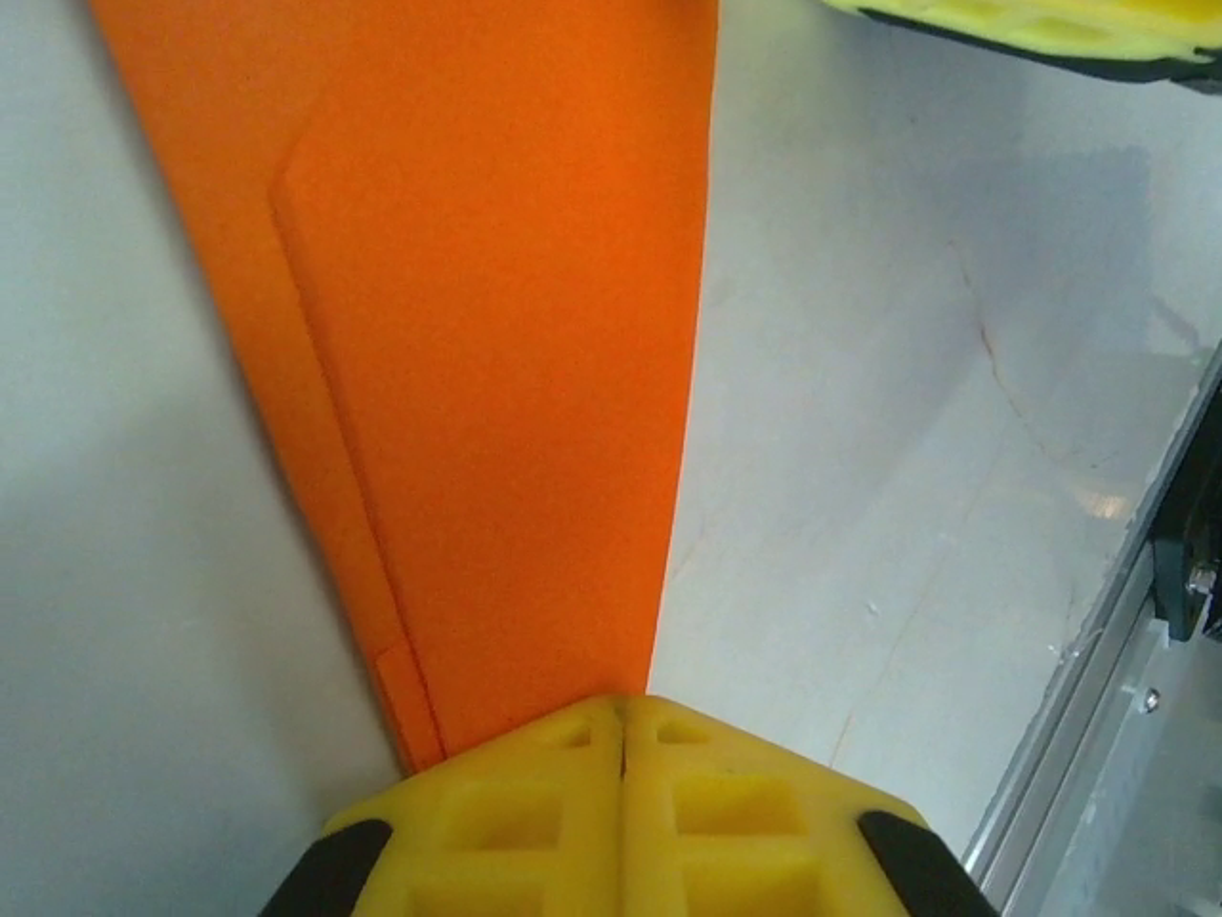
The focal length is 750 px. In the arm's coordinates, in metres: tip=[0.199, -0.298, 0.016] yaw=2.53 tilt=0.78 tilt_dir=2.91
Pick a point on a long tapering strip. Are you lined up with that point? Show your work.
Long tapering strip: at (497, 344)
Going straight down, the gripper lands at: (611, 729)
Offset right in the image ≈ -0.018 m
Offset up in the image ≈ 0.048 m
Image right, in the arm's axes = (cos(yaw), sin(yaw)) = (cos(2.53), sin(2.53)) = (-0.819, 0.574)
Image up, in the arm's axes = (-sin(yaw), cos(yaw)) = (-0.574, -0.819)
Move = offset right * image right + offset up * image up = -0.018 * (-0.819, 0.574) + 0.048 * (-0.574, -0.819) = (-0.013, -0.050) m
New position = tip + move = (0.199, -0.298) + (-0.013, -0.050) = (0.186, -0.348) m
Distance to move = sqrt((-0.013)^2 + (-0.050)^2) = 0.052 m
Lined up (within 0.02 m)? 0.052 >= 0.02, so no
